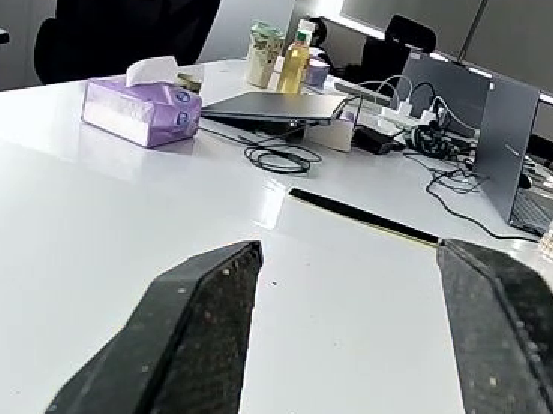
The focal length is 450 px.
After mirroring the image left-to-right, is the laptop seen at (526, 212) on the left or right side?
left

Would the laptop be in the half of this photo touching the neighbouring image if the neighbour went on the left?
no

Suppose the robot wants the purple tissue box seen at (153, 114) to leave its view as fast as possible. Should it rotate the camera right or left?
right

